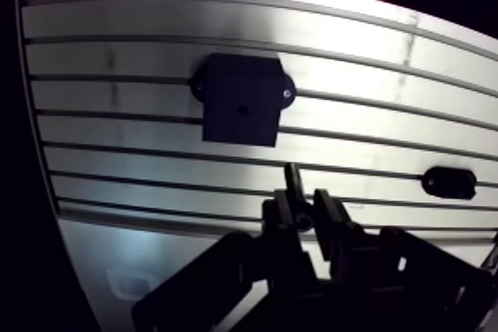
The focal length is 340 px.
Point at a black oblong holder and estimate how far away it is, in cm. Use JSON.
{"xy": [242, 86], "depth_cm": 30.7}
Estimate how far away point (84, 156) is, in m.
0.436
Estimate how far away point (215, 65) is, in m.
0.320
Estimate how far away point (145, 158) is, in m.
0.436
